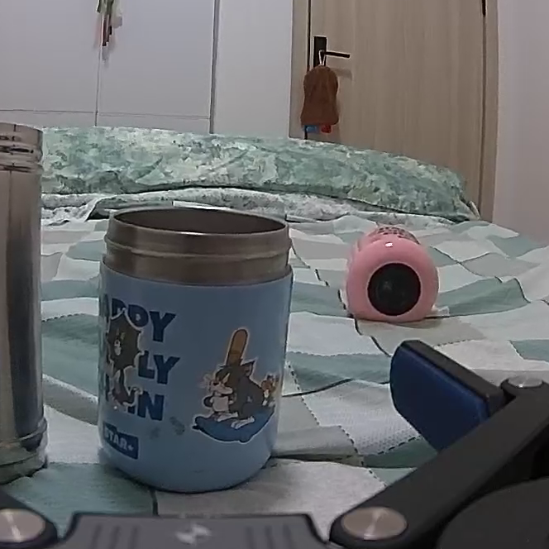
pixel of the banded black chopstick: Not visible
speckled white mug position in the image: Not visible
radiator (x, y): Not in this picture
